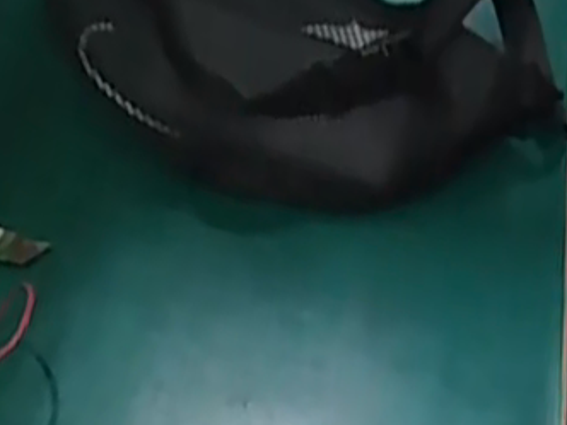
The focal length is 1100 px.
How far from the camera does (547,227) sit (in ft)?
2.00

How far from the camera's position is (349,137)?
0.59 m

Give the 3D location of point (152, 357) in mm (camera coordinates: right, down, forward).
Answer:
(-66, 73, 555)

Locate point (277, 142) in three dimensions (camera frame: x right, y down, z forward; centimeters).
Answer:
(-0.3, -3.8, 59.8)

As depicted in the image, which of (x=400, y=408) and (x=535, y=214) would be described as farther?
(x=535, y=214)

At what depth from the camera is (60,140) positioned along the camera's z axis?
0.61m

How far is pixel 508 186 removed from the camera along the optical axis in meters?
0.62

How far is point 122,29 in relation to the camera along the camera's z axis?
0.58m

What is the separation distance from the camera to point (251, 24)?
58.7 cm

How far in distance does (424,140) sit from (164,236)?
0.15 m

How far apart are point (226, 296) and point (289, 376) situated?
2.25 inches

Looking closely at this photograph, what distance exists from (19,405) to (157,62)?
0.19m

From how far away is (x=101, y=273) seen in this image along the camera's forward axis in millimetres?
587

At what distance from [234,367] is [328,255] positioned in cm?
8.4

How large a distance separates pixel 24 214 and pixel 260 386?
0.18 meters

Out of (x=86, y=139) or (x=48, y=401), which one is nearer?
(x=48, y=401)

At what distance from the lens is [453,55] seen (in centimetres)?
58.4

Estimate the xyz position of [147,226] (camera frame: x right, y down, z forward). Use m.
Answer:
(-0.074, 0.007, 0.598)

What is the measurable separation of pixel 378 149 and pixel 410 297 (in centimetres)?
8.3

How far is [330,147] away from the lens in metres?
0.60

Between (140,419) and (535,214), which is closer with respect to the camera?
(140,419)
